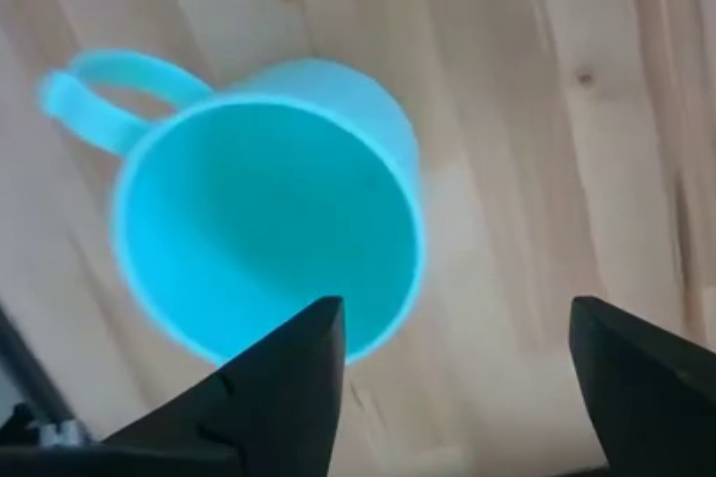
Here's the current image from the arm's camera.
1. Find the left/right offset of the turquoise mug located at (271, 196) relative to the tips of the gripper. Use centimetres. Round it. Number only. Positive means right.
-7
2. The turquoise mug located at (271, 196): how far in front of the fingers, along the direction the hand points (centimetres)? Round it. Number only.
13
